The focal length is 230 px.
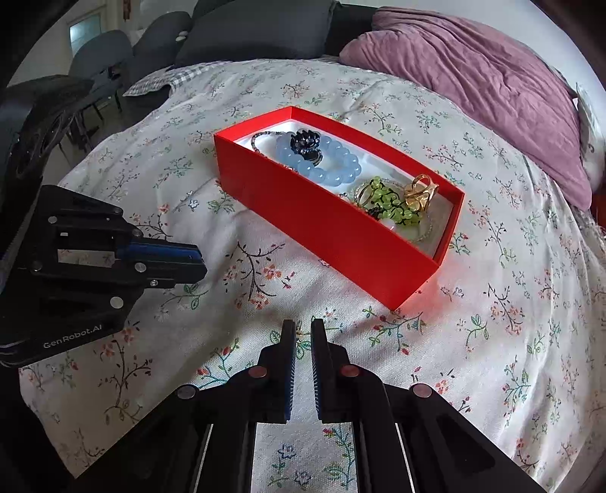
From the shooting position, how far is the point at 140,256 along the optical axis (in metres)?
0.11

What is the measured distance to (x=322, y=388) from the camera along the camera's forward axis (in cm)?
7.5

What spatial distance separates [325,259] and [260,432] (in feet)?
0.39

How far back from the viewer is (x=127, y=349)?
11.7cm

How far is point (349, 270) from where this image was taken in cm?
15.0

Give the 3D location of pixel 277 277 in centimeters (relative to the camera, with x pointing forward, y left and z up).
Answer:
(15.1, 1.7, -0.7)

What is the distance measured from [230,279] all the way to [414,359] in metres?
0.13

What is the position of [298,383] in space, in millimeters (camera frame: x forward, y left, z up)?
(122, 3, -67)

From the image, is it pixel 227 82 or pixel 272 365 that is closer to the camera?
pixel 272 365

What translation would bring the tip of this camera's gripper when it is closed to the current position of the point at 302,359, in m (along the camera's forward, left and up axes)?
(0.000, 0.002, -0.018)

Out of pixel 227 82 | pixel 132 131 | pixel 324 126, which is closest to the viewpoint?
pixel 324 126

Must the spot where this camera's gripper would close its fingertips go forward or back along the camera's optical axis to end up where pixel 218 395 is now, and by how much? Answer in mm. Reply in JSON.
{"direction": "back", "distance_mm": 63}

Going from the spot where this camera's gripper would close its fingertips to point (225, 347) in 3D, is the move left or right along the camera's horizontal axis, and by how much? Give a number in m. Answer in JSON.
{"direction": "left", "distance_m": 0.047}

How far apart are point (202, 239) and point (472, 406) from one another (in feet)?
0.76

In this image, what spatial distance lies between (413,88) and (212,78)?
18.85 inches

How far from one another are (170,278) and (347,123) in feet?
0.93

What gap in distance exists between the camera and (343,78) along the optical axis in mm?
321

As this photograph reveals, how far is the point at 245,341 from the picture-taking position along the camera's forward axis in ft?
0.43

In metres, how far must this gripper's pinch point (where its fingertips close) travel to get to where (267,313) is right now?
0.03

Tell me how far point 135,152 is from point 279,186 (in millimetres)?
283

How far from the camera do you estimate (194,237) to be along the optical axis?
0.17m

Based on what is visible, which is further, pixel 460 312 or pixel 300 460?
pixel 460 312

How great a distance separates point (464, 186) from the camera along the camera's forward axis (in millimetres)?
219

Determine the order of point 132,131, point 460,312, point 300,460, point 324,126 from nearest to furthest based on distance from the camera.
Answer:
point 300,460 → point 460,312 → point 324,126 → point 132,131

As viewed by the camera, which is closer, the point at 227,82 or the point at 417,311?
the point at 417,311

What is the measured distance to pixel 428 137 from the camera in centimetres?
25.7

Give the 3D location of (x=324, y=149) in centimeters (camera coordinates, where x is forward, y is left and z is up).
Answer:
(17.9, -1.7, 9.8)
